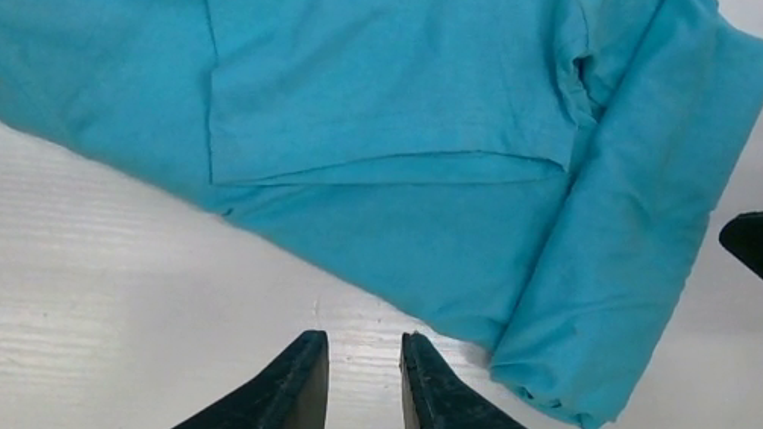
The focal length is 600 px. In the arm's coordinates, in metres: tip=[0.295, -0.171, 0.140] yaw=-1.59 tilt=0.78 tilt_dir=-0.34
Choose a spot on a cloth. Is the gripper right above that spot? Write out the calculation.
Cloth: pixel (484, 111)
Where the gripper would land: (289, 273)
Offset right in the image ≈ 0.087 m
Offset up in the image ≈ 0.073 m
Image right, in the arm's axes = (cos(yaw), sin(yaw)) = (cos(-1.59), sin(-1.59)) = (-0.019, -1.000)
Image up, in the arm's axes = (-sin(yaw), cos(yaw)) = (1.000, -0.019)
Move = offset right · image right + offset up · image up = 0.087 · (-0.019, -1.000) + 0.073 · (1.000, -0.019) = (0.071, -0.088) m
New position = tip + move = (0.295, -0.171) + (0.071, -0.088) = (0.366, -0.259) m
Distance to move = √(0.071² + (-0.088)²) = 0.113 m
Lined up (within 0.02 m)? 0.113 ≥ 0.02, so no
